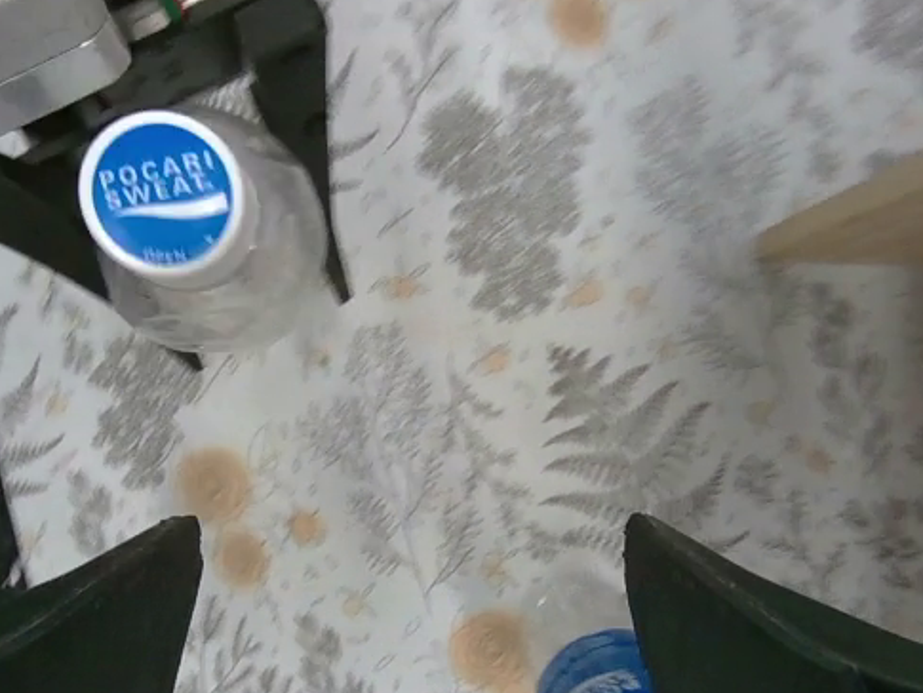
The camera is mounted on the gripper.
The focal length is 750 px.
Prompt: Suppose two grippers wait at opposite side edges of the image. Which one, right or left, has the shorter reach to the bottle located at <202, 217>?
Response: Left

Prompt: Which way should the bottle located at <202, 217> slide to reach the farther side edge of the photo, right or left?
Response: Right

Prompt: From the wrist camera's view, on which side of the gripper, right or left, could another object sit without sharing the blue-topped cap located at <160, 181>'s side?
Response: Right

